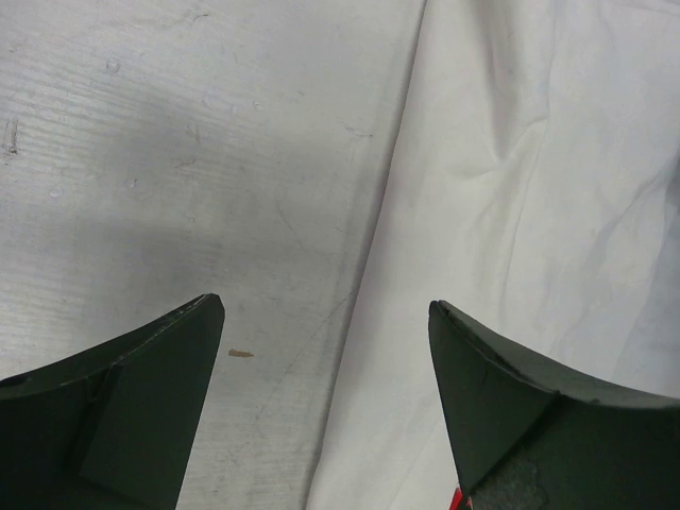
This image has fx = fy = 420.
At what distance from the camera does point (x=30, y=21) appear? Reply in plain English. 144 mm, roughly.
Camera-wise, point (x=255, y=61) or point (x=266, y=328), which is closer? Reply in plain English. I'd say point (x=255, y=61).
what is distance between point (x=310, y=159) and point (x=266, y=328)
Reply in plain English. I get 85 mm.
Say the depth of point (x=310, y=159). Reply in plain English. 197 mm or so.
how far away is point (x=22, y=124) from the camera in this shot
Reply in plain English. 150 mm or so.
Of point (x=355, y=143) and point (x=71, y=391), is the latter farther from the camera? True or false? False.
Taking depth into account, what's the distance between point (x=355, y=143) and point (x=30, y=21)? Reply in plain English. Somewhere around 133 mm.
